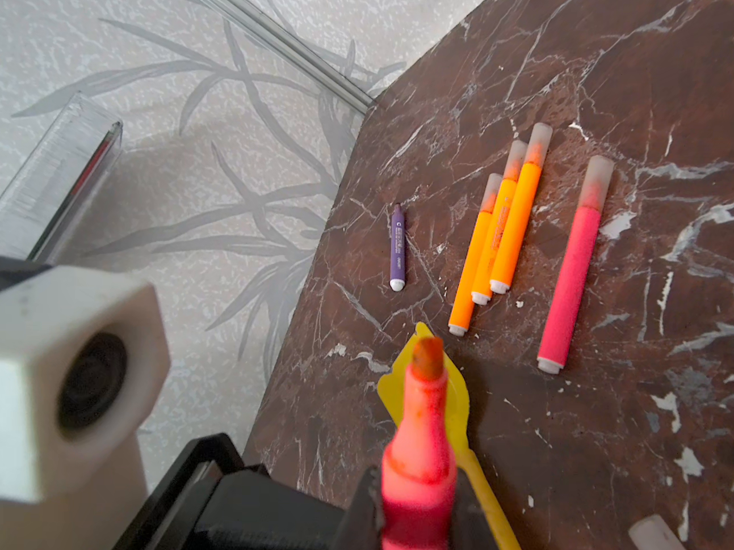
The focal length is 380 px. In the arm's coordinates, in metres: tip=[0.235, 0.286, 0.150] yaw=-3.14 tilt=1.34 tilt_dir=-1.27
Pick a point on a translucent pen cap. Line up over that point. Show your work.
Translucent pen cap: pixel (599, 169)
Spot straight below the gripper: (404, 484)
Offset right in the image ≈ 0.046 m
Offset up in the image ≈ 0.181 m
Image right, in the arm's axes = (cos(yaw), sin(yaw)) = (cos(-3.14), sin(-3.14)) = (-1.000, -0.002)
Image up, in the arm's axes = (-sin(yaw), cos(yaw)) = (0.002, -1.000)
Move = offset right × image right + offset up × image up = 0.046 × (-1.000, -0.002) + 0.181 × (0.002, -1.000) = (-0.046, -0.181) m
Target = tip + move = (0.235, 0.286) + (-0.046, -0.181) = (0.189, 0.105) m
Distance to move = √((-0.046)² + (-0.181)²) = 0.187 m
Lined up already (within 0.02 m)? 0.187 ≥ 0.02, so no
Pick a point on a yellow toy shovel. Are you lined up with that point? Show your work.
Yellow toy shovel: pixel (391, 384)
Spot straight below the gripper: (404, 484)
Offset right in the image ≈ -0.161 m
Offset up in the image ≈ 0.118 m
Image right, in the arm's axes = (cos(yaw), sin(yaw)) = (cos(-3.14), sin(-3.14)) = (-1.000, -0.002)
Image up, in the arm's axes = (-sin(yaw), cos(yaw)) = (0.002, -1.000)
Move = offset right × image right + offset up × image up = -0.161 × (-1.000, -0.002) + 0.118 × (0.002, -1.000) = (0.161, -0.118) m
Target = tip + move = (0.235, 0.286) + (0.161, -0.118) = (0.396, 0.168) m
Distance to move = √(0.161² + (-0.118)²) = 0.200 m
Lined up (within 0.02 m)? 0.200 ≥ 0.02, so no
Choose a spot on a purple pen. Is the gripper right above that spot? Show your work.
Purple pen: pixel (398, 214)
Spot straight below the gripper: (404, 484)
Offset right in the image ≈ -0.162 m
Offset up in the image ≈ 0.324 m
Image right, in the arm's axes = (cos(yaw), sin(yaw)) = (cos(-3.14), sin(-3.14)) = (-1.000, -0.002)
Image up, in the arm's axes = (-sin(yaw), cos(yaw)) = (0.002, -1.000)
Move = offset right × image right + offset up × image up = -0.162 × (-1.000, -0.002) + 0.324 × (0.002, -1.000) = (0.163, -0.324) m
Target = tip + move = (0.235, 0.286) + (0.163, -0.324) = (0.398, -0.038) m
Distance to move = √(0.163² + (-0.324)²) = 0.363 m
Lined up (within 0.02 m)? 0.363 ≥ 0.02, so no
